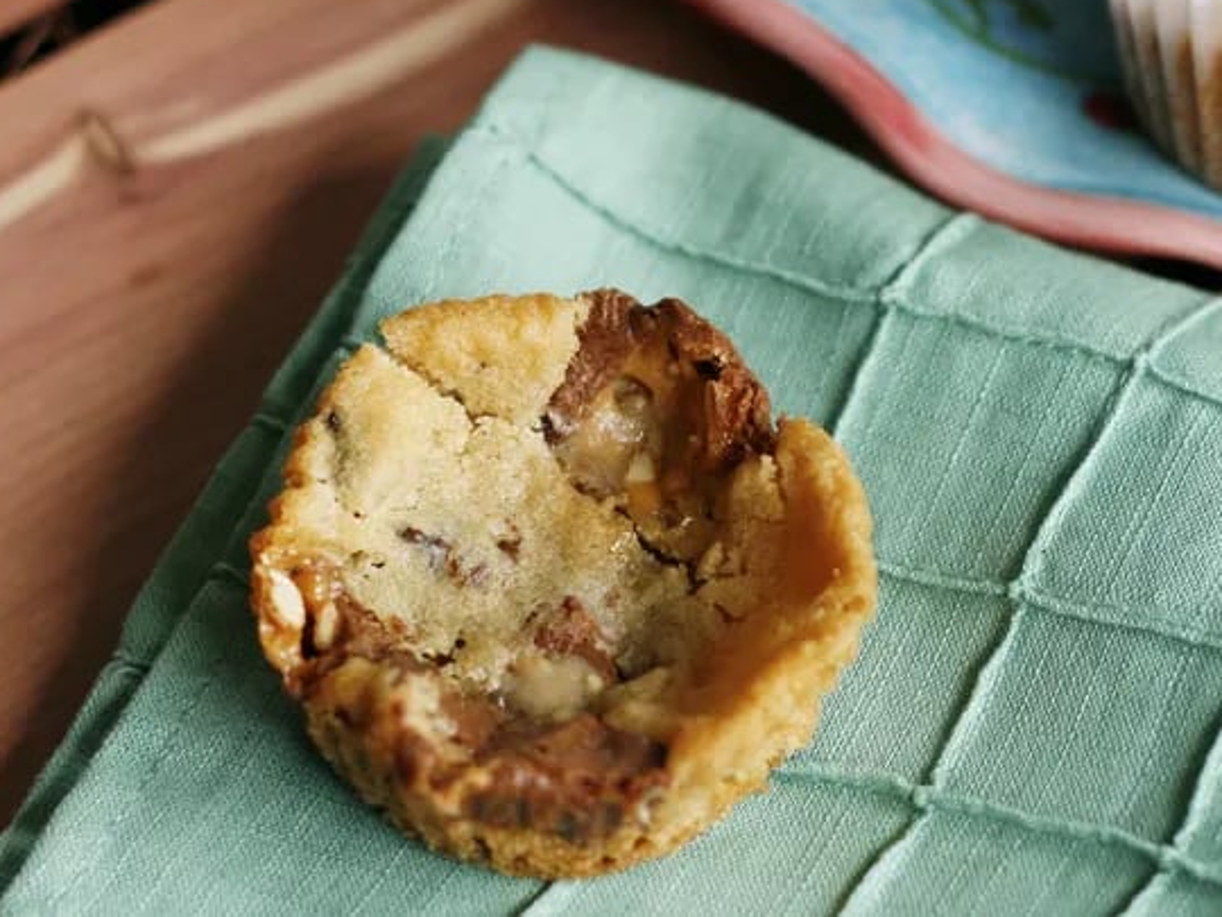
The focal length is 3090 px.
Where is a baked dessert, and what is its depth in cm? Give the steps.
Location: (560, 580)
Edges: (252, 553), (872, 598)
Size in pixels = √((872 - 252)² + (598 - 553)²) = 622 px
Physical size ≈ 6.8 cm
Distance = focal length · physical size / size in pixels = 3090 · 6.8 / 622 = 33.8 cm
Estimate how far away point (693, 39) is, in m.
0.442
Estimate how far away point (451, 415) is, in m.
0.351
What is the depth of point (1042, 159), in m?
0.413
